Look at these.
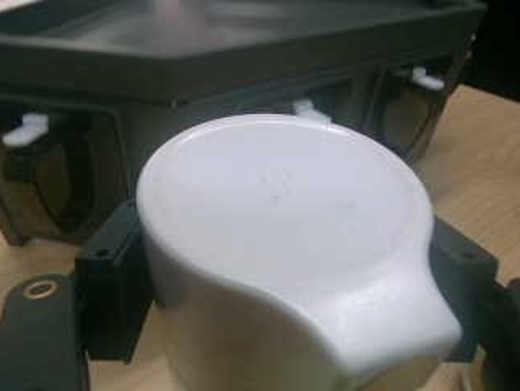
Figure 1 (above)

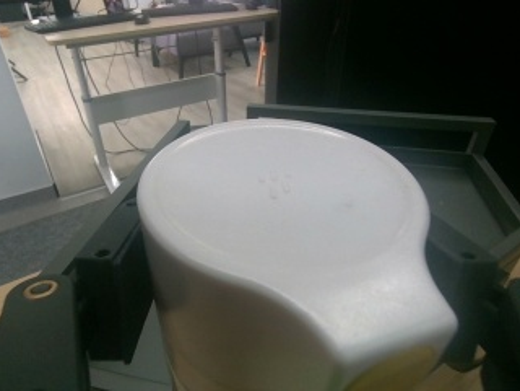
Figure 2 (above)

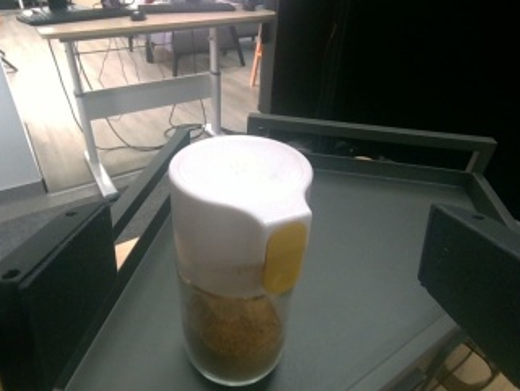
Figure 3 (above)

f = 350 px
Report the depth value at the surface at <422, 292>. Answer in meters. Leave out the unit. 0.254
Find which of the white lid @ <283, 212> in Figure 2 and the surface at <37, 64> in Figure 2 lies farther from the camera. surface at <37, 64> in Figure 2
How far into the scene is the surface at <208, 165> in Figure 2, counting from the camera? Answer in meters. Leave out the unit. 0.080
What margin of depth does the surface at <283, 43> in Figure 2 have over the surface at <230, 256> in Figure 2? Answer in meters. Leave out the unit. 1.395
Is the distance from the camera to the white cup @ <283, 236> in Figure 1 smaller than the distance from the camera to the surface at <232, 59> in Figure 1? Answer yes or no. yes
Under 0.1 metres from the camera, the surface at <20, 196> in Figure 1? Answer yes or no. no
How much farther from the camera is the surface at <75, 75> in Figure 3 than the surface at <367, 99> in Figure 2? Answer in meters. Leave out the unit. 0.359
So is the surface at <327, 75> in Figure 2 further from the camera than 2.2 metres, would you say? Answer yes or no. no
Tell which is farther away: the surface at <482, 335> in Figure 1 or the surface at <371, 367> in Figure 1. surface at <482, 335> in Figure 1
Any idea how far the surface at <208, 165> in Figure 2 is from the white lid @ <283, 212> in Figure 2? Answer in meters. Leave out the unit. 0.021
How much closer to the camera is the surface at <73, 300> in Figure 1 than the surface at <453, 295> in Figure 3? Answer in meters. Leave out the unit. 0.026
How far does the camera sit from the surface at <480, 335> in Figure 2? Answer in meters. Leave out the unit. 0.075
